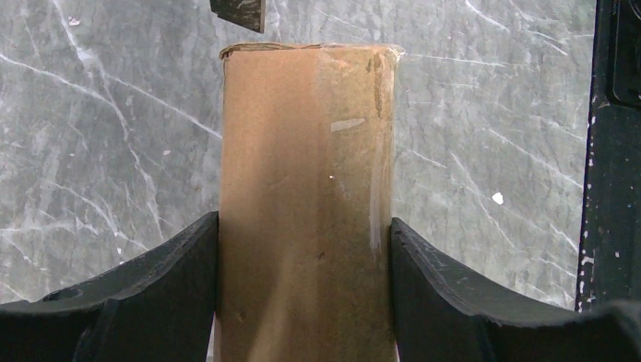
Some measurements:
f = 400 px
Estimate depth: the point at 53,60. 0.329 m
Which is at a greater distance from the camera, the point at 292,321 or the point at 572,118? The point at 572,118
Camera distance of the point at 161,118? 0.326 m
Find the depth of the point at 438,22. 0.347 m
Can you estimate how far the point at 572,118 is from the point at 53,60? 0.444 m
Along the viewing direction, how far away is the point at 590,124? 0.340 m
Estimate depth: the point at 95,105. 0.326 m
